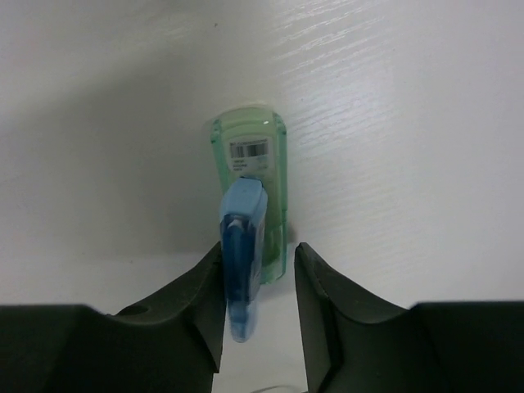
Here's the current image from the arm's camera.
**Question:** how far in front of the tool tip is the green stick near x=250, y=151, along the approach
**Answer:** 0.5 cm

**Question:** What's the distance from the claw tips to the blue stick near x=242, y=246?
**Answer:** 4.5 cm

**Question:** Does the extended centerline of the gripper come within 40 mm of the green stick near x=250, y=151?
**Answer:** No

